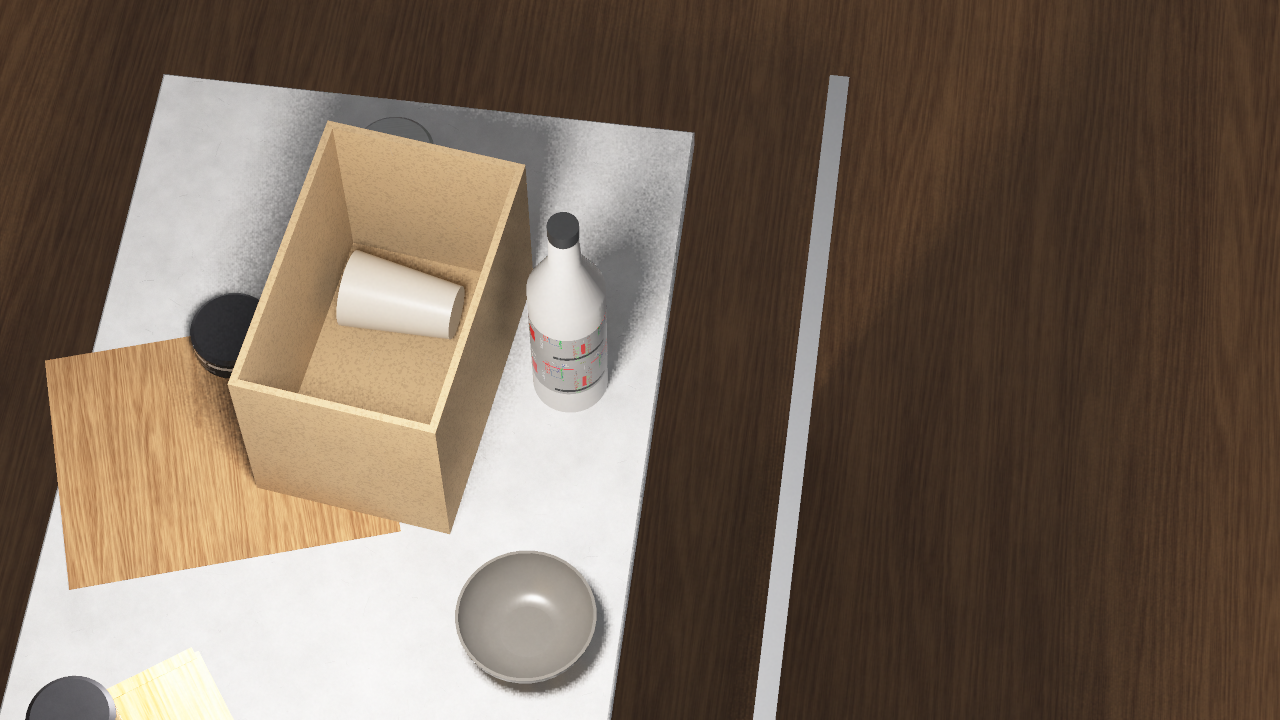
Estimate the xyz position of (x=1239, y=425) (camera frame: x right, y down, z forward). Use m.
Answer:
(0.775, 0.085, 3.558)

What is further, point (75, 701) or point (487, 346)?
point (487, 346)

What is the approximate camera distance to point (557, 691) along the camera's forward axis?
2.631m

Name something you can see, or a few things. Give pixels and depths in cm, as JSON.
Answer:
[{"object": "cup", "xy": [397, 299], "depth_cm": 275.2}, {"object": "bowl", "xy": [525, 616], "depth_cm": 266.4}]

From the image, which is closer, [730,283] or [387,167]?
[387,167]

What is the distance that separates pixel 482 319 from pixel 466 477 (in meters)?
0.191

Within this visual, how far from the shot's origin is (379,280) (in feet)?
9.041

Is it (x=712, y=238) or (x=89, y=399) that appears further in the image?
(x=712, y=238)

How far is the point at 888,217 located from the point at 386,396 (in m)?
1.125

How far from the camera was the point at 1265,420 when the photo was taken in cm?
356.2

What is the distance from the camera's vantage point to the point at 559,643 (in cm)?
265.0

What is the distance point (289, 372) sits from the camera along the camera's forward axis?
107.31 inches

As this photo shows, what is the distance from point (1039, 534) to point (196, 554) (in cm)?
122.6

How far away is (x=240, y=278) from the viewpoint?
2.848 m

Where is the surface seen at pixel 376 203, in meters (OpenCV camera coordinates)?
(-0.266, -0.158, 2.779)

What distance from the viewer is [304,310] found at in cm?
272.8

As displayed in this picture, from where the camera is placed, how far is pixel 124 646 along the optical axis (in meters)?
2.654

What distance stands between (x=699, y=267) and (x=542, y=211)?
2.646ft
